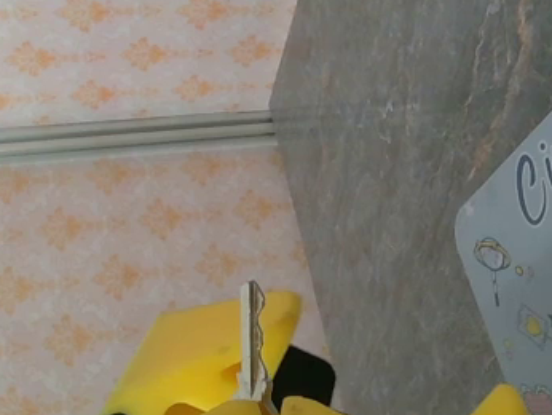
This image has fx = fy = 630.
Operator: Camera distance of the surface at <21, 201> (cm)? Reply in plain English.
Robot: From the lens, the surface at <21, 201> is about 78.4 cm away.
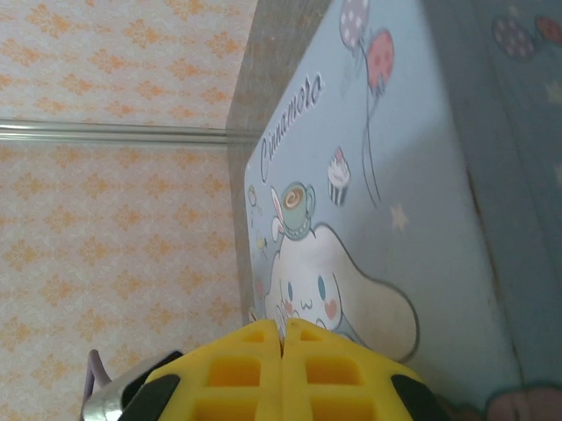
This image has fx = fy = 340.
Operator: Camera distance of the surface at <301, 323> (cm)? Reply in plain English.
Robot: From the lens, the surface at <301, 323> is about 8.6 cm away.
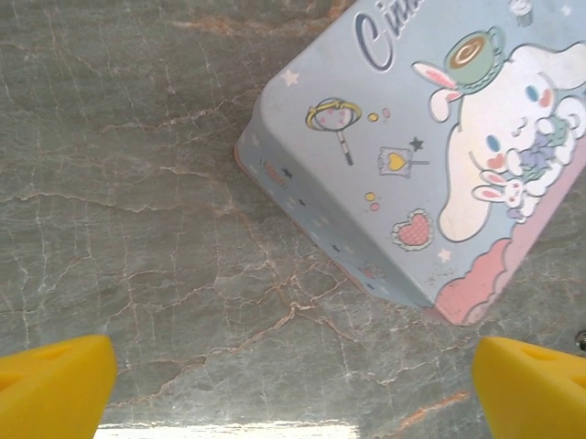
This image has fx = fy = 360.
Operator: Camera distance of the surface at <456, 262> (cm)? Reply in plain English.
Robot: From the lens, the surface at <456, 262> is about 14.6 cm away.
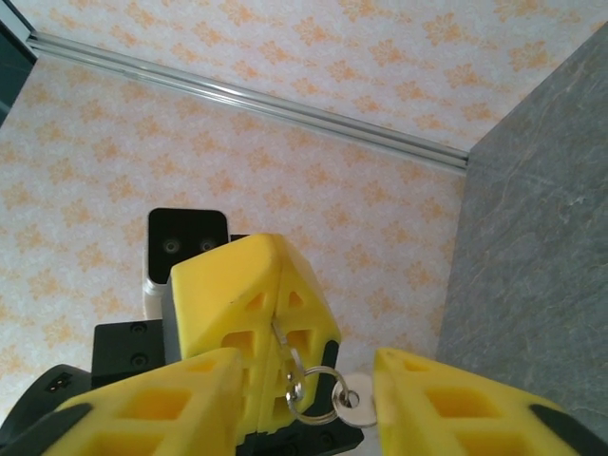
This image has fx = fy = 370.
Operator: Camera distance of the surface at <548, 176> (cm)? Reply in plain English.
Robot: From the lens, the surface at <548, 176> is about 44.4 cm away.
